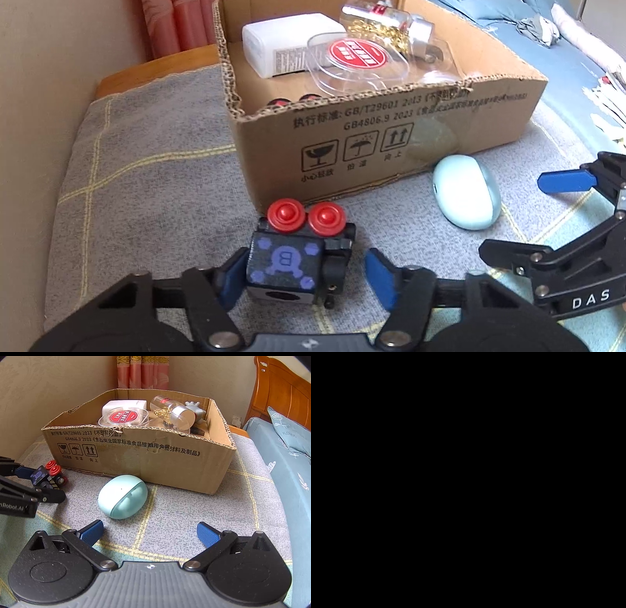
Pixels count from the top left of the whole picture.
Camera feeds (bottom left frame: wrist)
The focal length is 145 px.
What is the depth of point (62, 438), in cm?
15.6
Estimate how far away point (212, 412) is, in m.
0.247
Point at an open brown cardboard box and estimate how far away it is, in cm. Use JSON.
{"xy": [155, 461], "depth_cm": 15.3}
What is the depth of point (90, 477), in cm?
19.4
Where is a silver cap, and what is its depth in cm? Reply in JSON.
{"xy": [175, 412], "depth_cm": 20.4}
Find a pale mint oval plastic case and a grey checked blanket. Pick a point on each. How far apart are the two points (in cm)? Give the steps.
Pale mint oval plastic case: at (122, 496), depth ≈ 14.5 cm
Grey checked blanket: at (194, 511), depth ≈ 16.4 cm
Offset in the image plane ≈ 8.2 cm
Depth offset = 16.4 − 14.5 = 1.9 cm
Straight-line distance = √(offset in the image plane² + depth offset²) = √(8.2² + 1.9²) = 8.4 cm
